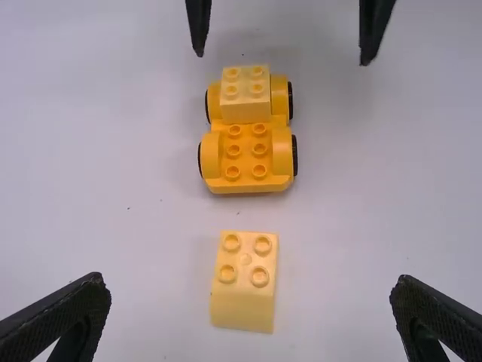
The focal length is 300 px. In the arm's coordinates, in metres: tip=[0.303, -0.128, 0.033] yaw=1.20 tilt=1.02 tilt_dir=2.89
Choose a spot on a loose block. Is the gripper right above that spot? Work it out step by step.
Loose block: at (244, 298)
Spot straight below the gripper: (271, 315)
Error right in the image ≈ -0.012 m
Error up in the image ≈ 0.007 m
Image right, in the arm's axes = (cos(yaw), sin(yaw)) = (cos(1.20), sin(1.20)) = (0.362, 0.932)
Image up, in the arm's axes = (-sin(yaw), cos(yaw)) = (-0.932, 0.362)
Move = error right * image right + error up * image up = -0.012 * (0.362, 0.932) + 0.007 * (-0.932, 0.362) = (-0.011, -0.009) m
Target = tip + move = (0.303, -0.128) + (-0.011, -0.009) = (0.292, -0.137) m
Length of the move = sqrt((-0.011)^2 + (-0.009)^2) = 0.014 m
Lined up (within 0.02 m)? 0.014 < 0.02, so yes
